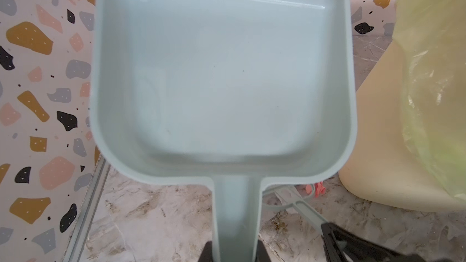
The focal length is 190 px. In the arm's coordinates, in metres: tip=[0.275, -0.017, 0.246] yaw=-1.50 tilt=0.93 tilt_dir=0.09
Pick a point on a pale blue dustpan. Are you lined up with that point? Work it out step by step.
Pale blue dustpan: pixel (222, 82)
Going straight down, the gripper lands at: (229, 255)
Error right in the image ≈ -0.004 m
Error up in the image ≈ 0.083 m
Image right, in the arm's axes = (cos(yaw), sin(yaw)) = (cos(-1.50), sin(-1.50)) = (0.071, -0.997)
Image up, in the arm's axes = (-sin(yaw), cos(yaw)) = (0.997, 0.071)
Move = error right × image right + error up × image up = -0.004 × (0.071, -0.997) + 0.083 × (0.997, 0.071) = (0.082, 0.010) m
New position = tip + move = (0.275, -0.017) + (0.082, 0.010) = (0.357, -0.007) m
Length of the move = √(0.082² + 0.010²) = 0.083 m
Lined up (within 0.02 m)? 0.083 ≥ 0.02, so no
